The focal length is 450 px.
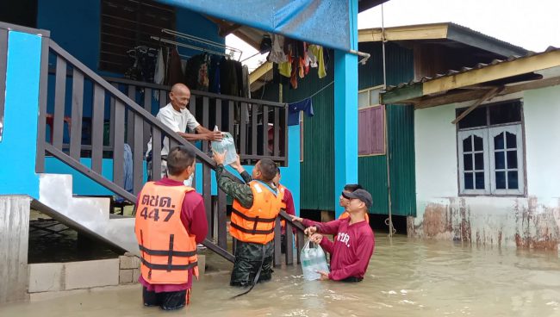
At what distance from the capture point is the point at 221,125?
6.78m

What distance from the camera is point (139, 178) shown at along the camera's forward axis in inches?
181

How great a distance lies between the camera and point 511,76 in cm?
761

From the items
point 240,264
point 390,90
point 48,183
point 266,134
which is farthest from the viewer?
point 390,90

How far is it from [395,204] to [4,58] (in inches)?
359

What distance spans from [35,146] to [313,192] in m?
9.80

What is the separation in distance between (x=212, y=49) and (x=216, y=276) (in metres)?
5.26

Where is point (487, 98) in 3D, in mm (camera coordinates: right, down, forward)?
(4150, -1199, 8945)

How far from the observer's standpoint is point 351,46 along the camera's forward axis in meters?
6.59

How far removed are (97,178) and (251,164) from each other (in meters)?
2.95

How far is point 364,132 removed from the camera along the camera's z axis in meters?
11.8

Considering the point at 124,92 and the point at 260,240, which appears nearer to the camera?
the point at 260,240

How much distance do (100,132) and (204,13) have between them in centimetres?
187

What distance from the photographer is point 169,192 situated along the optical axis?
3.54m

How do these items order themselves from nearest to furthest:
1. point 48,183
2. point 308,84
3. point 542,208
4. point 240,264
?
point 48,183
point 240,264
point 542,208
point 308,84

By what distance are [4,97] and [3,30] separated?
61cm

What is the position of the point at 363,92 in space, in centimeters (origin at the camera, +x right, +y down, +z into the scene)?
(222, -176, 1191)

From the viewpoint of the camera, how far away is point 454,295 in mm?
4777

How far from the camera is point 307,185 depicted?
13.5 m

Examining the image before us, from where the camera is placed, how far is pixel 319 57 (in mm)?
7535

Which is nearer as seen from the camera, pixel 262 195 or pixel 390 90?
pixel 262 195

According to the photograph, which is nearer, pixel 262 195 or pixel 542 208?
pixel 262 195

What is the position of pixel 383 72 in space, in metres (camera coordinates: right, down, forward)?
(2.54, -2.10, 10.94)
